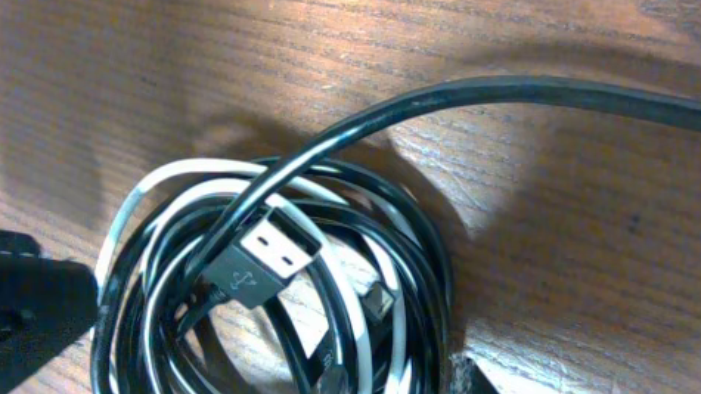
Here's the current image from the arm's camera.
[request] How far is the plug at (253, 270) from me, looking through this camera? I need it in cm. Answer in JSON.
[reply] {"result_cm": 10.5}
[request] Not the length, the width: how wide is the plug at (253, 270)? I need it in cm. Answer in JSON.
[reply] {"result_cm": 1.5}
